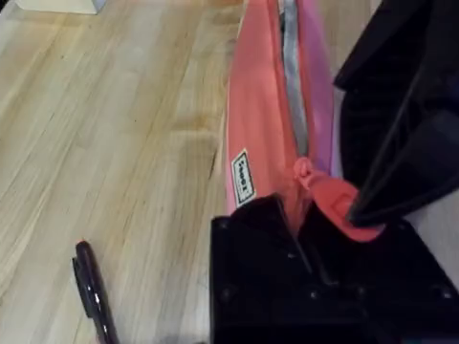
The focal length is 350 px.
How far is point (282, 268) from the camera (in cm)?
13.5
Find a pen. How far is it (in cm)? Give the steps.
Location: (94, 296)
Endpoints: (80, 297), (104, 291)
Size in the image = √((104 - 80)² + (297 - 291)²) = 25 px
Actual size ≈ 1.7 cm
Distance from the camera = focal length · actual size / size in the image = 350 · 1.7 / 25 = 23.8 cm
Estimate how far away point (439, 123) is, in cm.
9.6
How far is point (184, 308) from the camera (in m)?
0.24
